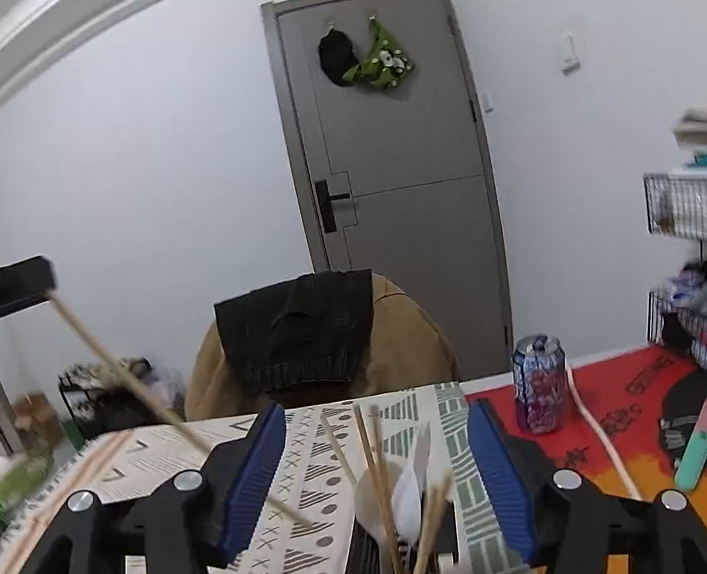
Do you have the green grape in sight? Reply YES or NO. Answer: NO
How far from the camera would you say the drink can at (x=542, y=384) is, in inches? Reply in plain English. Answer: About 15.5 inches from the camera.
